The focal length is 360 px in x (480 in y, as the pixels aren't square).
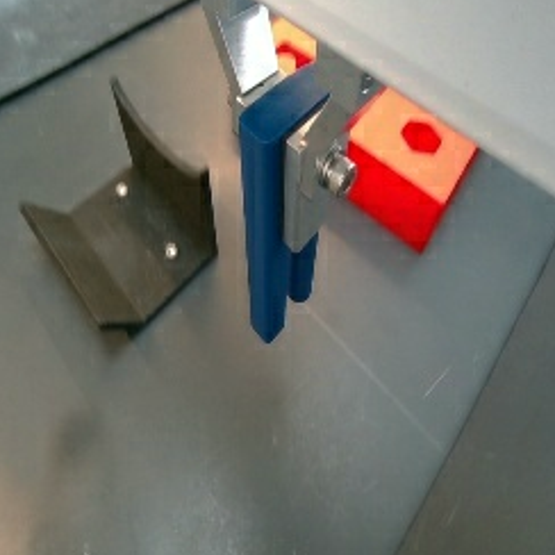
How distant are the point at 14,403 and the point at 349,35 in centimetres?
28.5

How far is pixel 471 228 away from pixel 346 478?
0.704 feet

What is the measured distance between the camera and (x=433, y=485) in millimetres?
236

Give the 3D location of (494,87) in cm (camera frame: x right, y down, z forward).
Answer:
(3.8, -2.5, 6.2)

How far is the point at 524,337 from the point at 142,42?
0.480 meters

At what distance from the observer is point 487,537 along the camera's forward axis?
0.624 ft

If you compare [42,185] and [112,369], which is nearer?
[112,369]

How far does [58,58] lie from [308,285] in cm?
40.6

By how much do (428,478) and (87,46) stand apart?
49.5cm

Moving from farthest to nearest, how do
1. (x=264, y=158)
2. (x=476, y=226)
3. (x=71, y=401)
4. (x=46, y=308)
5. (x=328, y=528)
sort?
(x=476, y=226)
(x=46, y=308)
(x=71, y=401)
(x=328, y=528)
(x=264, y=158)

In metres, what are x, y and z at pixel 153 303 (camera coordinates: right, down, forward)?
(-0.098, 0.016, 0.277)

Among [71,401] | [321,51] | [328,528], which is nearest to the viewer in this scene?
[321,51]

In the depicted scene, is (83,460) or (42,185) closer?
(83,460)

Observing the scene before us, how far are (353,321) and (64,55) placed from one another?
1.336 ft

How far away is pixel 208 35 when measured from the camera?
0.461m

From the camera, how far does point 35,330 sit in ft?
0.888

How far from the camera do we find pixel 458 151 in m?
0.304

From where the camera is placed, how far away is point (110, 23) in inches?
17.22

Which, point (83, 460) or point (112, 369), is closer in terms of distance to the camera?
point (83, 460)

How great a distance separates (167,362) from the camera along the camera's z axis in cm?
26.4

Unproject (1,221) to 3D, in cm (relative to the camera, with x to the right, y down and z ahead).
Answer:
(-25.4, -3.9, 31.6)

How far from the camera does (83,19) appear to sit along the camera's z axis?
0.421m

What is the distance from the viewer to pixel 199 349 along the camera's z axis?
270 millimetres
